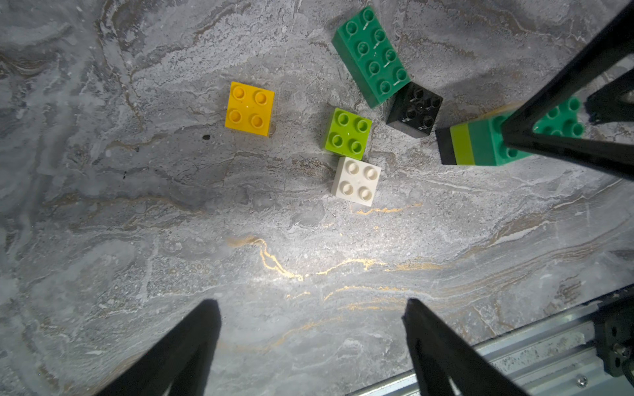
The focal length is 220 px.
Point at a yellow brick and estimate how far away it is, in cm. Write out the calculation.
Position in the image: (250, 108)
Opposite edges: (227, 105), (271, 112)
Size in the image = √((271 − 227)² + (112 − 105)²) = 45 px
Actual size ≈ 3.2 cm
Distance = focal length × actual size / size in the image = 220 × 3.2 / 45 = 15.6 cm
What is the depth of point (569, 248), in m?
0.237
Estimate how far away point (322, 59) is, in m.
0.189
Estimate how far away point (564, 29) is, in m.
0.211
